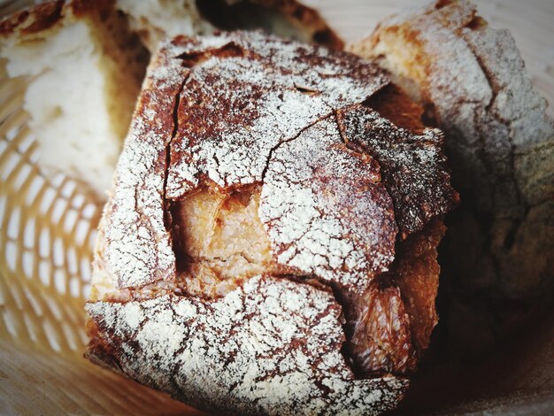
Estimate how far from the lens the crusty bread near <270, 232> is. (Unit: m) The crusty bread near <270, 232> sits about 0.168m away.
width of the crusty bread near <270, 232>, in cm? Somewhere near 10.5cm.
